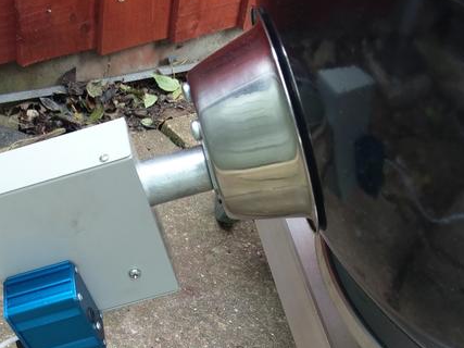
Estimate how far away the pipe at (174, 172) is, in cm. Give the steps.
Opposite edges: (142, 185), (207, 167)
Physical size ≈ 3.7 cm
Apparent size = √((207 - 142)² + (185 - 167)²) = 67 px
Focal length ≈ 730 px
Depth = focal length × physical size / apparent size = 730 × 3.7 / 67 = 40.3 cm
